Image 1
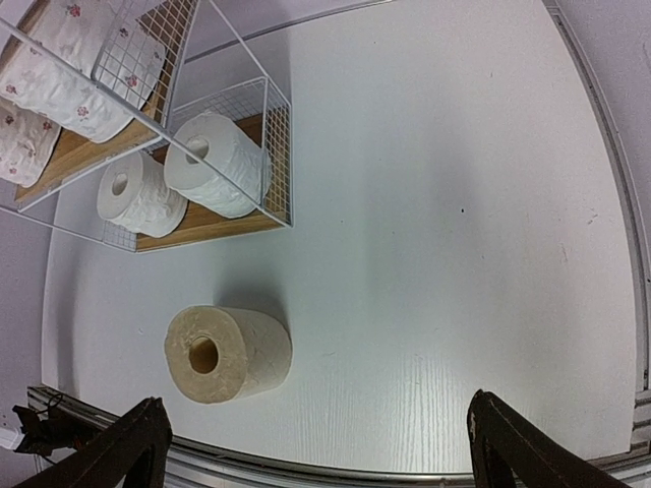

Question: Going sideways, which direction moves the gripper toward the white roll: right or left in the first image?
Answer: left

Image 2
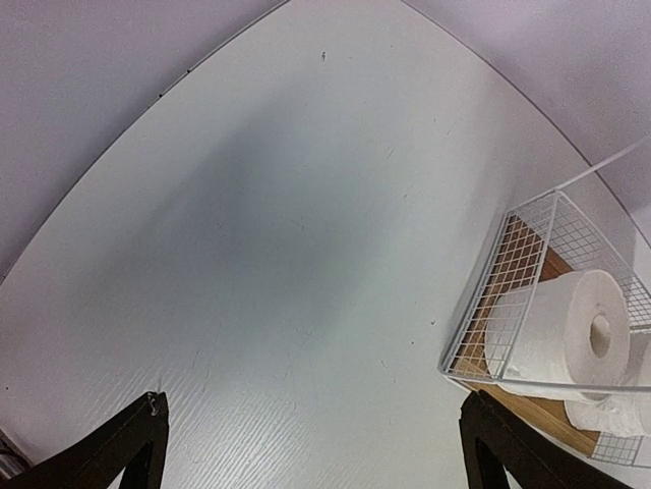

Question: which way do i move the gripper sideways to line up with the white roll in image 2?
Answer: right

